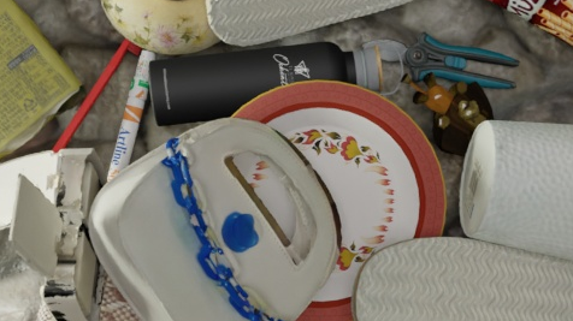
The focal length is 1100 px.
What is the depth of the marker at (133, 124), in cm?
103.6
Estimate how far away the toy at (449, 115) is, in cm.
102.1
